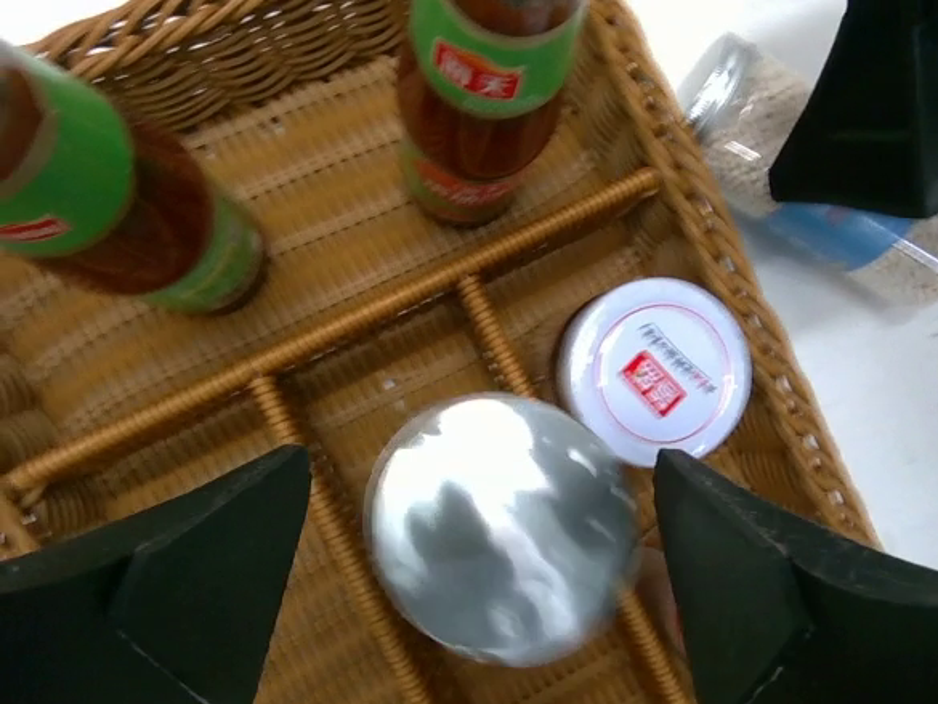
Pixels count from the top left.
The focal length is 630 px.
the bottle at column 108, row 204 side relative to gripper (left/right):
left
the wicker tray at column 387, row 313 side-to-side offset from the gripper axis:
left by 0.037 meters
fingers to the bottle at column 108, row 204 forward along the approach axis:
0.038 meters
forward gap from fingertips along the approach axis to the wicker tray:
0.086 meters
